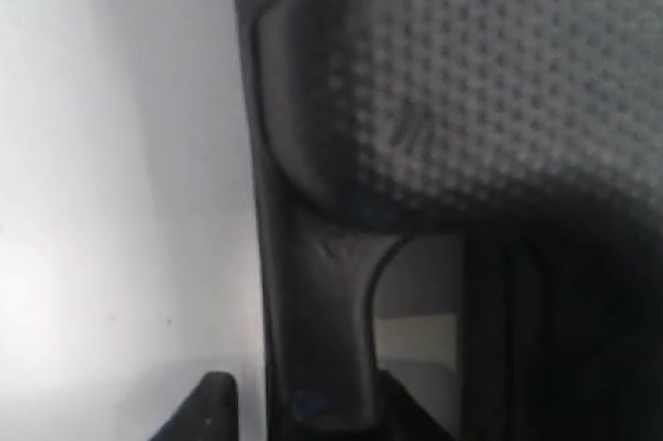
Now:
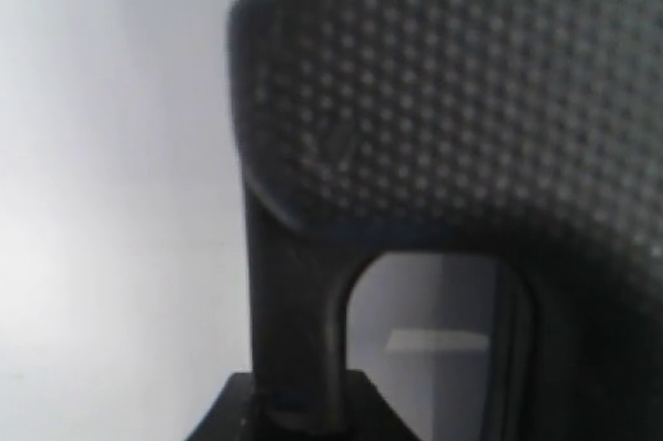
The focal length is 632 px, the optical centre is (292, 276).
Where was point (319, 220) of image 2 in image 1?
moved
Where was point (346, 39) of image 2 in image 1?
moved
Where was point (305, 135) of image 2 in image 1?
moved
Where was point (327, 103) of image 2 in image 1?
moved
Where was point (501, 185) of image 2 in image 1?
moved
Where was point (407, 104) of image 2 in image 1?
moved
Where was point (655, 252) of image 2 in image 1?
moved
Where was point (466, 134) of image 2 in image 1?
moved
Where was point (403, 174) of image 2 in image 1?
moved
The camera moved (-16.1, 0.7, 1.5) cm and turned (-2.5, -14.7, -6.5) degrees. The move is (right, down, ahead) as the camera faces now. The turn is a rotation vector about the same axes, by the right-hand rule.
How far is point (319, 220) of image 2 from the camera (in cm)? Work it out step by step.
Match in image 1: it moved, so can't triangulate
Depth: about 7.6 cm
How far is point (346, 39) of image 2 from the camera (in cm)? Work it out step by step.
Match in image 1: it moved, so can't triangulate
Depth: about 6.9 cm
